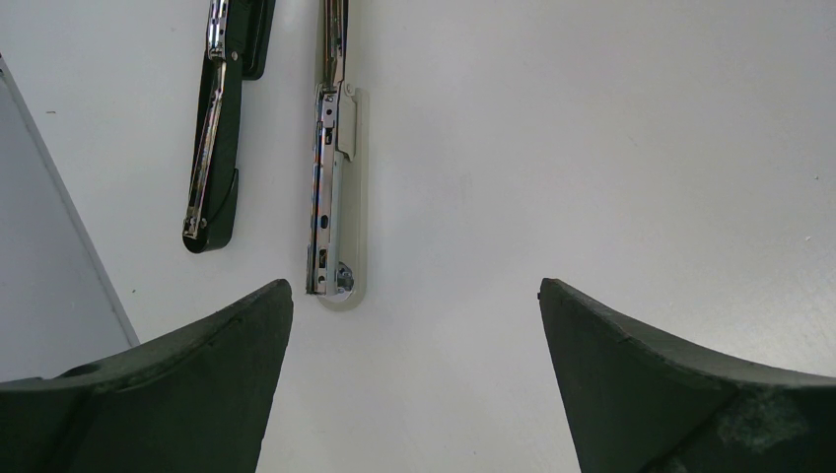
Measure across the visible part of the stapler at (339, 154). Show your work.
Actual span ≈ 3.7 cm
Edge pixels: (314, 153), (366, 156)
Span in pixels = sqrt((366 - 314)^2 + (156 - 153)^2) = 52 px
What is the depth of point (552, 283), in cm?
14.0
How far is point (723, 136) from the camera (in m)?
0.230
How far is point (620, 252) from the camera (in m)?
0.245
